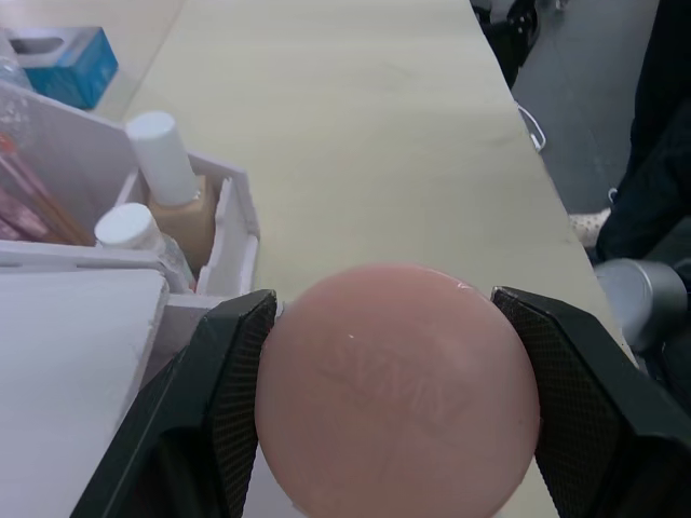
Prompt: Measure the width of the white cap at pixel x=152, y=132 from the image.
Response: 24 millimeters

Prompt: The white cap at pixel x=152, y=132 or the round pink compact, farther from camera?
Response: The white cap

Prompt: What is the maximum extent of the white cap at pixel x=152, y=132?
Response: 48 millimeters

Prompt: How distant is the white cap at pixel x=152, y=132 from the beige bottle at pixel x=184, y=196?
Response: 38 millimeters

